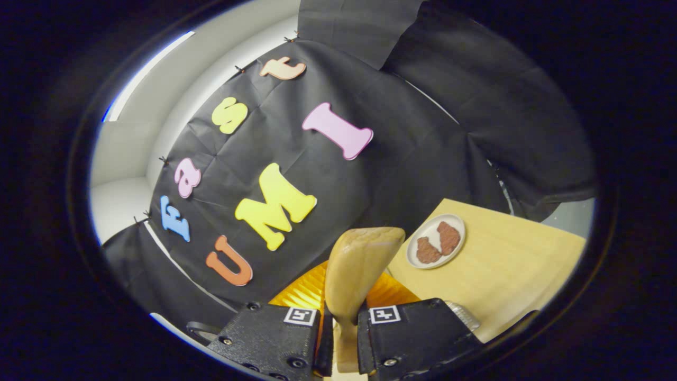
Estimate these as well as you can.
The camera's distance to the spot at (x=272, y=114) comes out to 29.0 inches.
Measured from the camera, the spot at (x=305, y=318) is 2.3 inches away.
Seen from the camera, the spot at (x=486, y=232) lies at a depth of 12.1 inches.
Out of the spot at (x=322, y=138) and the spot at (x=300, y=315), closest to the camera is the spot at (x=300, y=315).
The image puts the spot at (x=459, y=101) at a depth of 20.0 inches.
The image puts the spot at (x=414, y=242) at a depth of 20.9 inches.
